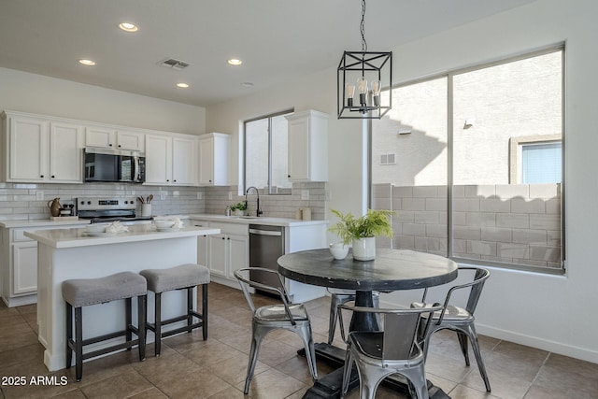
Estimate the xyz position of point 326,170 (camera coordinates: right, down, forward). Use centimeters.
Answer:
(34, -36, 456)

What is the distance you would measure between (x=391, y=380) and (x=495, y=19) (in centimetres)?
311

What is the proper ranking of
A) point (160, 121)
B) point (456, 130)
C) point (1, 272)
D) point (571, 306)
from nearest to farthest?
point (571, 306)
point (456, 130)
point (1, 272)
point (160, 121)

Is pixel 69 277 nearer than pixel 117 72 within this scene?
Yes

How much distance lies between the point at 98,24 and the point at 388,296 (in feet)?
12.9

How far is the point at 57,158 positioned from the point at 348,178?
12.0 feet

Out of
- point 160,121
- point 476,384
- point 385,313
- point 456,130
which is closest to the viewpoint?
point 385,313

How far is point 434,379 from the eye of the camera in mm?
2445

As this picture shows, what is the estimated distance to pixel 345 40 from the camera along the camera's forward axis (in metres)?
3.75

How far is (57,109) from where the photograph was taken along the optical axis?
192 inches

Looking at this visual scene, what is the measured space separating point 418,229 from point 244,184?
2986 mm

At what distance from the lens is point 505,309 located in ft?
10.4

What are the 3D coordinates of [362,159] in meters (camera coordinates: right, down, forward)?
(0.73, -0.46, 4.22)

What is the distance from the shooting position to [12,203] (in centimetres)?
453

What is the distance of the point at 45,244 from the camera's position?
2676mm

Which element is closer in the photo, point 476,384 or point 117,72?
point 476,384

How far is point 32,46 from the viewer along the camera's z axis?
3834 millimetres

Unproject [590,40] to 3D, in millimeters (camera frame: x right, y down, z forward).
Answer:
(2212, -1207, 2773)

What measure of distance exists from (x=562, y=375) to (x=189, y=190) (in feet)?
17.9

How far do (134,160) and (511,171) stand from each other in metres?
4.64

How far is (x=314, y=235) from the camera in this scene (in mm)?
4484

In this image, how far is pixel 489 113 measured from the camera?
3.39 metres
